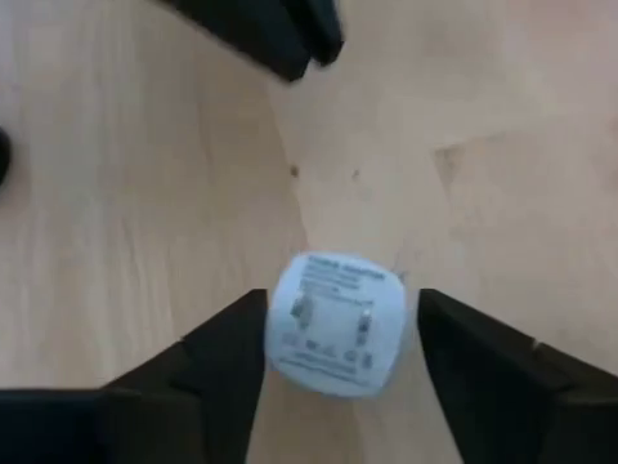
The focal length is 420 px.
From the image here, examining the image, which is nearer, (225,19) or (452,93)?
(225,19)

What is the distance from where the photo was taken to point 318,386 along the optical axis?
0.284ft

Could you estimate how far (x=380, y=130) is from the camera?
0.14 m

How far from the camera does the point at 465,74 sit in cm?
14.7

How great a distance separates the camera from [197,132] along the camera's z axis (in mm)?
150

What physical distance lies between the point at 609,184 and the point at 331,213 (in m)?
0.09

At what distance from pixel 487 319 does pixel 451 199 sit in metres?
0.05

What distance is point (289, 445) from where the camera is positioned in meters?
0.11

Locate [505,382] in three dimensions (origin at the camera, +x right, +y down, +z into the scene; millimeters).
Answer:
(32, 25, 68)

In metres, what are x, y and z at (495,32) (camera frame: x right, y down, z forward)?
(0.068, -0.072, 0.152)

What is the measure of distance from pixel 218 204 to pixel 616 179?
126 millimetres

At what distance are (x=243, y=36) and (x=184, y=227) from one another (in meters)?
0.07

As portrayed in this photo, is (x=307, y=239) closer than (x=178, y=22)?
Yes

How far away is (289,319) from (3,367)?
102 mm

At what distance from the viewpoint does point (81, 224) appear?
0.14m

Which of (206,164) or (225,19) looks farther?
(206,164)

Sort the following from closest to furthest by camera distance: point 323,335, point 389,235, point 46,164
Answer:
1. point 323,335
2. point 389,235
3. point 46,164

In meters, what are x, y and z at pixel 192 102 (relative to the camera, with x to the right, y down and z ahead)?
(-0.043, -0.048, 0.155)

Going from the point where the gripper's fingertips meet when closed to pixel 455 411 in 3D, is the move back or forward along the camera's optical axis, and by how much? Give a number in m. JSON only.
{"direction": "back", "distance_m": 0.023}

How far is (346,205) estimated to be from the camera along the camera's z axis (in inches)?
5.30

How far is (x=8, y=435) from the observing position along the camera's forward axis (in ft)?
0.12

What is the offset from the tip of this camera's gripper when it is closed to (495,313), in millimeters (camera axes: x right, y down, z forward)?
(44, 4, 10)

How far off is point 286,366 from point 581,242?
0.315 feet

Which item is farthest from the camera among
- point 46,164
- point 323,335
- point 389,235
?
point 46,164

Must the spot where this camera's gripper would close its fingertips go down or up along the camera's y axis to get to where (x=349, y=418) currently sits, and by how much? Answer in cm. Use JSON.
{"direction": "down", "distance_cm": 3.2}

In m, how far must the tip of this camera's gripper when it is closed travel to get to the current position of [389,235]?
0.03

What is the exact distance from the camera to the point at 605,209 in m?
0.13
